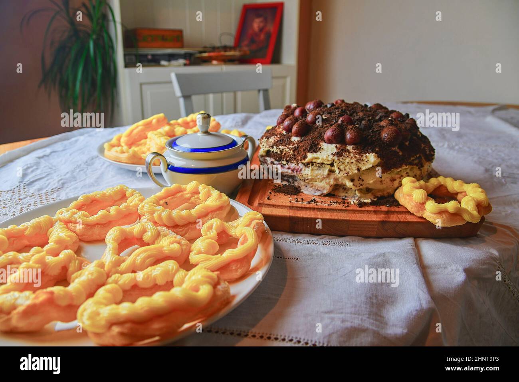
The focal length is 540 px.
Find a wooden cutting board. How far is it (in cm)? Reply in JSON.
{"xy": [337, 214], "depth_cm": 63.3}
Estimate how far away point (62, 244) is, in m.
0.53
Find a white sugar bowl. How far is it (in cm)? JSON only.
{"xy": [203, 158], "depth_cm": 67.4}
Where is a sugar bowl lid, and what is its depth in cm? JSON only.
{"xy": [202, 138], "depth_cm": 69.0}
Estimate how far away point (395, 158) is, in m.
0.67
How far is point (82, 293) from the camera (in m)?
0.46
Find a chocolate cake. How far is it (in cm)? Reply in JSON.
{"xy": [346, 148], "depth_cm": 68.2}
